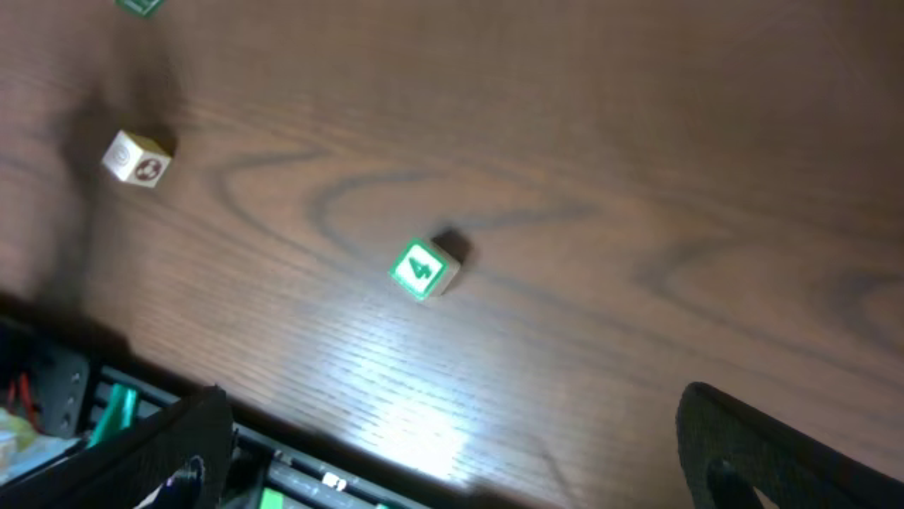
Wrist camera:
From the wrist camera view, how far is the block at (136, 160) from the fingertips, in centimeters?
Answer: Around 37 centimeters, I'd say.
